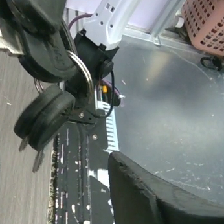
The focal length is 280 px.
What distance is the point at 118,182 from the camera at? The point at 118,182 sits about 12.4 cm away.
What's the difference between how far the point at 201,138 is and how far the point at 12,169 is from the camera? The gap is 24.9 cm.
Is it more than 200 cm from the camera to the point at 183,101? No.
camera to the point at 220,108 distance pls Around 81.6 cm.
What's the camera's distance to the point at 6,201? Looks like 42.2 cm.
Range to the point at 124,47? 81.4 cm from the camera.
